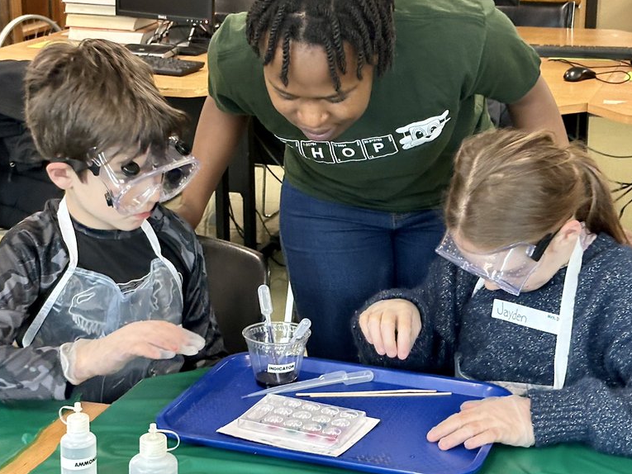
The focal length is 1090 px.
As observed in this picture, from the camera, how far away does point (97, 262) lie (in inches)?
64.7

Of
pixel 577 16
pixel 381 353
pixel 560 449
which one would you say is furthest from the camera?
pixel 577 16

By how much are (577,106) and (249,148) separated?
1086 mm

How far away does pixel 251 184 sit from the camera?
3.57m

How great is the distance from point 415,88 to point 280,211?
0.41m

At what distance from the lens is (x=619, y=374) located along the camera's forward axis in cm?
142

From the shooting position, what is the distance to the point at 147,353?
1.35 metres

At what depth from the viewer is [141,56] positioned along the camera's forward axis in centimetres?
358

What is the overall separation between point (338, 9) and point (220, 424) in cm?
55

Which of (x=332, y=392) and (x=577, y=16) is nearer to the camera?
(x=332, y=392)

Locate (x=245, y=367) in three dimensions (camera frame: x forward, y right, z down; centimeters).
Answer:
(152, -10, 18)

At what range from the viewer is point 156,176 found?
1.55 meters

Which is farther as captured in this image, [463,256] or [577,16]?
[577,16]

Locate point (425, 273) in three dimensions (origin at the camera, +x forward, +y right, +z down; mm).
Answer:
(1884, 190, 64)

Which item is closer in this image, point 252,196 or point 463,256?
point 463,256

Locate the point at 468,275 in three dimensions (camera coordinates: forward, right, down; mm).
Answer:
(1621, 227, 57)

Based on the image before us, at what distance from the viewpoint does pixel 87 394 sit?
1635mm

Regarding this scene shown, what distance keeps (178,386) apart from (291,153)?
604 millimetres

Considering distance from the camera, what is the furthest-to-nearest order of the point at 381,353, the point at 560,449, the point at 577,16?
the point at 577,16
the point at 381,353
the point at 560,449

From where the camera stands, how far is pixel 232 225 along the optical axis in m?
4.24

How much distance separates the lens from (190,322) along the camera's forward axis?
1.75 metres

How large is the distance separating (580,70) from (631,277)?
1941mm

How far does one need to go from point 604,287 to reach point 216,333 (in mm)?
630
